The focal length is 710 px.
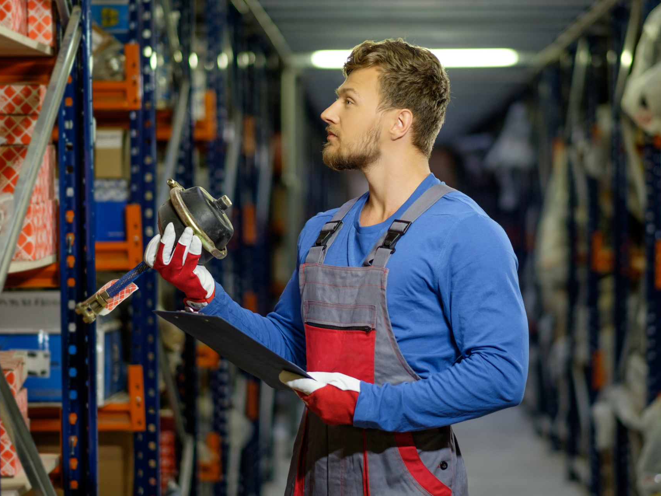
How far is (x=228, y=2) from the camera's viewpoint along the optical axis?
4509 millimetres

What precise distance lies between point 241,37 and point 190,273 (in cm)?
357

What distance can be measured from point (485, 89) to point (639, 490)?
18.2ft

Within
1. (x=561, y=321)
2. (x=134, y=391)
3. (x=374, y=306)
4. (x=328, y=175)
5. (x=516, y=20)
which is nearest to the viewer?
(x=374, y=306)

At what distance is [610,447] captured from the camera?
4.89m

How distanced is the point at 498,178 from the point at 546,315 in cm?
355

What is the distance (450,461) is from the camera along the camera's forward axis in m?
1.79

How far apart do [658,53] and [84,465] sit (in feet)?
10.6

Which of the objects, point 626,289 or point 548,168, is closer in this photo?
point 626,289

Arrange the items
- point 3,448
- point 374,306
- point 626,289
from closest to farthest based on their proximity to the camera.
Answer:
point 374,306 → point 3,448 → point 626,289

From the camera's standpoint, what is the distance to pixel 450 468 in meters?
1.78

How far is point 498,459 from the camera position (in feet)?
19.6

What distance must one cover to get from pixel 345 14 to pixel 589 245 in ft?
7.91

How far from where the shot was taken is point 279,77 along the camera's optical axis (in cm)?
697

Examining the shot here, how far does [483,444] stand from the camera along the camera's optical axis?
20.9ft

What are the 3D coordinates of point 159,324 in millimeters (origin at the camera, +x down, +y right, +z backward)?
(348, -777, -3288)

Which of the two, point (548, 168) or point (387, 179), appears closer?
point (387, 179)

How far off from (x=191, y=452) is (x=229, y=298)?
5.77 ft

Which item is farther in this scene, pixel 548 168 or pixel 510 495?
pixel 548 168

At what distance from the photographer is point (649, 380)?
3.71m

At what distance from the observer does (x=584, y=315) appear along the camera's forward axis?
18.4ft

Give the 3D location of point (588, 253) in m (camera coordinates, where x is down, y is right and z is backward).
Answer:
(0.04, 1.88, -5.12)

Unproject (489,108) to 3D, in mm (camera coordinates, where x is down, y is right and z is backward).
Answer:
(-1998, 2274, -10119)
